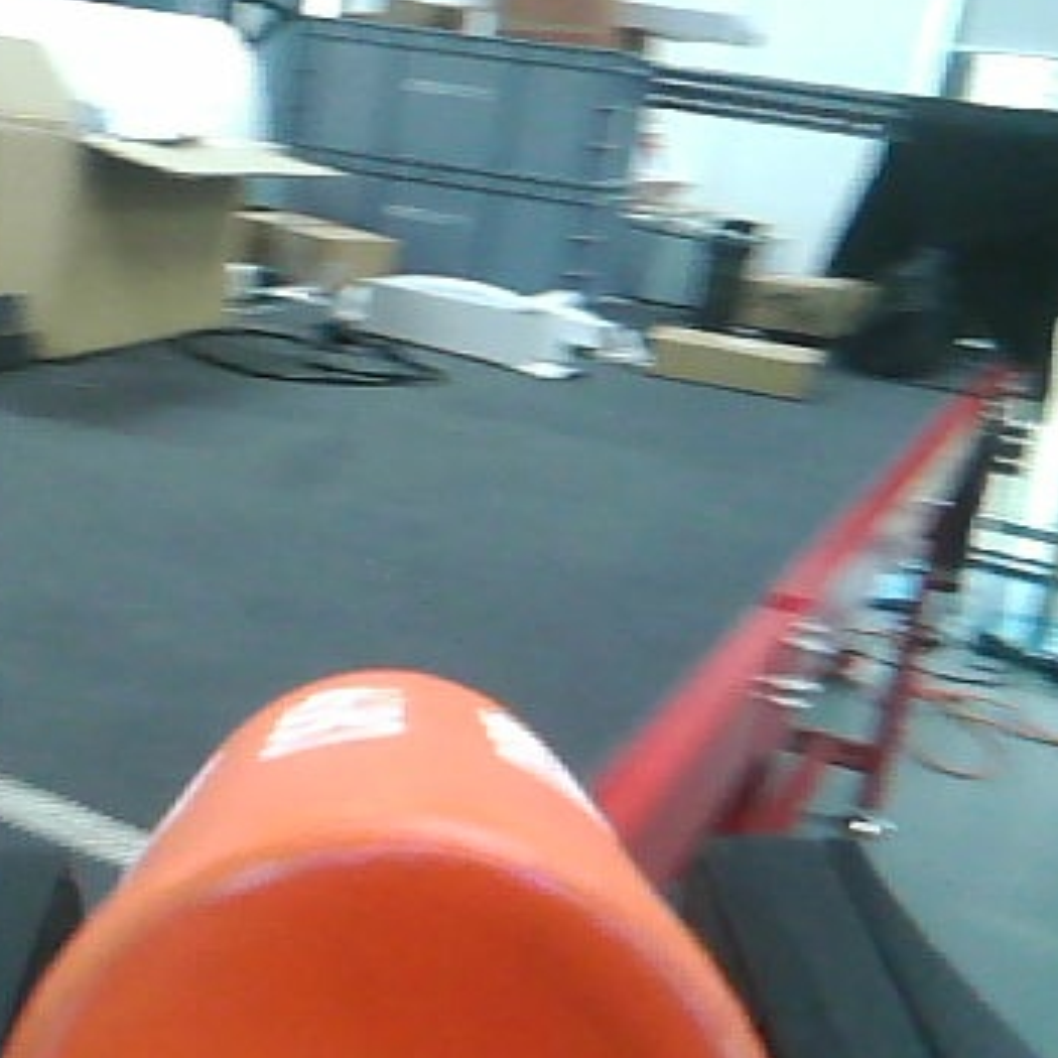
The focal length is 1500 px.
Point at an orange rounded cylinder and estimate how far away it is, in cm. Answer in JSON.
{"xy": [391, 974], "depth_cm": 8.9}
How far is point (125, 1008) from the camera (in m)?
0.089
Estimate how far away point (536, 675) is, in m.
0.983
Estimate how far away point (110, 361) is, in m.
1.737
